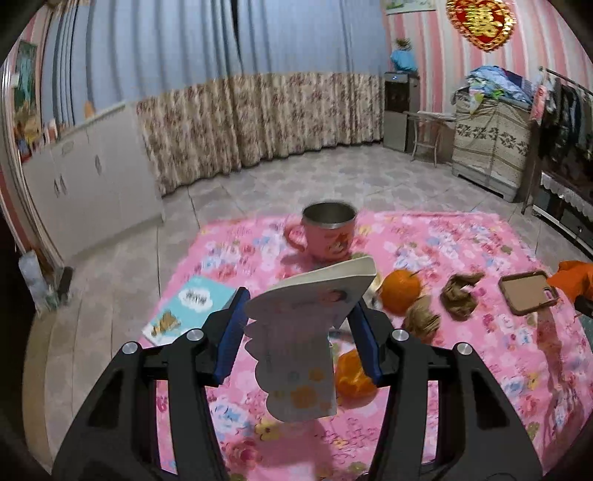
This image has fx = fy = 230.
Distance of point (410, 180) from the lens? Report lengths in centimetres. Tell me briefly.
Roughly 176.2 centimetres from the viewpoint.
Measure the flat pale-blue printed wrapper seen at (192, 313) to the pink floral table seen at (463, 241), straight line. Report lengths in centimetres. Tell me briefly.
About 44.4 centimetres, straight-line.
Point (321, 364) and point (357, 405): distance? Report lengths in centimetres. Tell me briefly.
Around 12.3 centimetres, point to point.
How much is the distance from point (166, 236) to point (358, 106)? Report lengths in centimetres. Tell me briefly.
Estimated: 250.6 centimetres.
